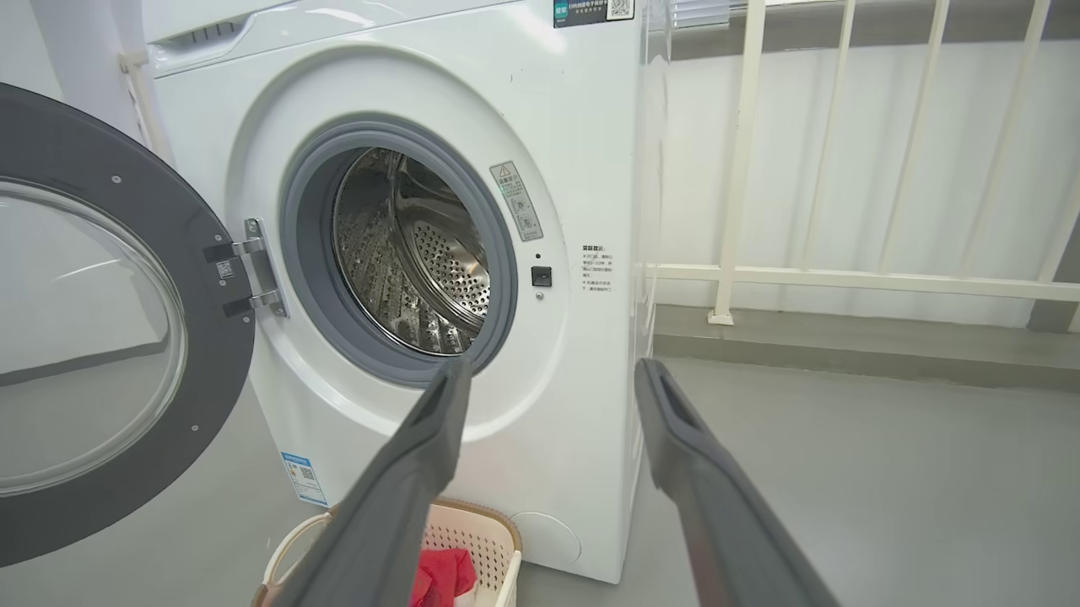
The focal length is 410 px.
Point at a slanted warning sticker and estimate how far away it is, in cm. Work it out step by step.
Pixel: (504, 171)
Edge pixels: (501, 164), (534, 238)
Size in the image = √((534 - 501)² + (238 - 164)²) = 81 px
Physical size ≈ 8.2 cm
Depth = focal length · physical size / size in the image = 410 · 8.2 / 81 = 41.5 cm
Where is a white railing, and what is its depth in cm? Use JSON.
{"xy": [962, 283], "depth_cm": 107.6}
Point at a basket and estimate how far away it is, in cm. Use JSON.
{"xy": [467, 525], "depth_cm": 59.4}
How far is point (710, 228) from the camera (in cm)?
130.3
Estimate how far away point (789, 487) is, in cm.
77.5
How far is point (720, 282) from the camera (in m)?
1.277
